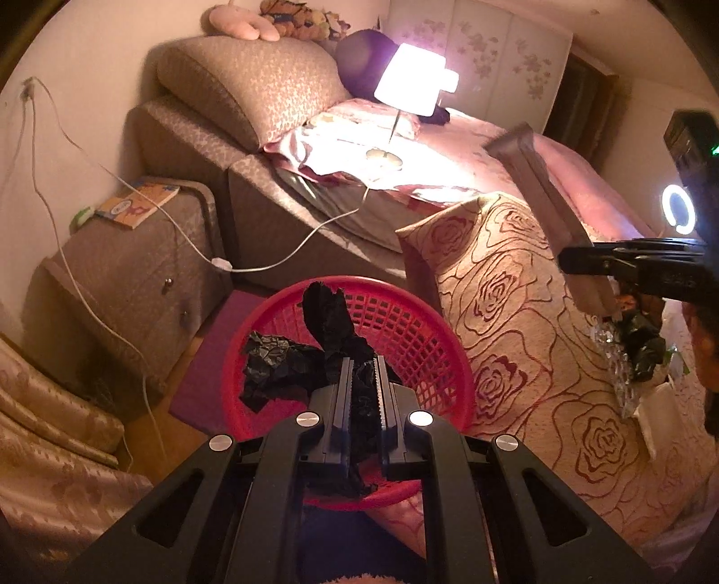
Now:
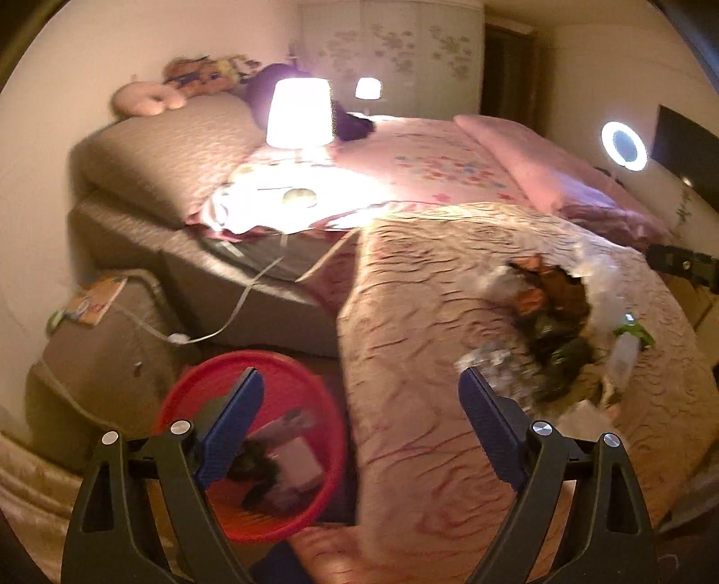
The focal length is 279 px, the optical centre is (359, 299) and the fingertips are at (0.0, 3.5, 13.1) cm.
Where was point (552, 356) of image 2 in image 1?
[642, 347]
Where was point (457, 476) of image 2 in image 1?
[593, 426]
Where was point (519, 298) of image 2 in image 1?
[619, 297]
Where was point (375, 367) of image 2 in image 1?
[532, 317]
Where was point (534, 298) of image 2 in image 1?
[630, 301]
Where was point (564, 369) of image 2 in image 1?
[649, 359]
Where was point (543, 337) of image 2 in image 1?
[638, 330]
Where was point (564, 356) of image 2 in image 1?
[650, 348]
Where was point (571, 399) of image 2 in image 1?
[653, 383]
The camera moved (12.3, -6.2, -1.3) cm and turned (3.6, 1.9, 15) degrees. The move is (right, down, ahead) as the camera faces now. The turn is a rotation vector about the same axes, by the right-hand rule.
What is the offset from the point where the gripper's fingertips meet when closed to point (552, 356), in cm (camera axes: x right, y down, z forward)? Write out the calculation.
Same point in image 1: (642, 347)
Lens distortion: too large to triangulate
Depth by eye ≈ 17.9 cm
Right of the camera ≈ 15.4 cm
Down from the camera ≈ 4.6 cm
Offset = (right, down, depth) − fingertips = (15.4, 4.6, 17.9) − (0.0, 3.5, 13.1) = (15.4, 1.1, 4.8) cm
Would the fingertips close on that exact spot? no
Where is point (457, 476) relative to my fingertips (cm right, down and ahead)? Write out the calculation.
Same point in image 1: (593, 426)
Lens distortion: too large to triangulate
Depth by eye ≈ 14.7 cm
Right of the camera ≈ 6.4 cm
Down from the camera ≈ 11.6 cm
Offset = (right, down, depth) − fingertips = (6.4, 11.6, 14.7) − (0.0, 3.5, 13.1) = (6.4, 8.1, 1.6) cm
Would the fingertips close on that exact spot? no
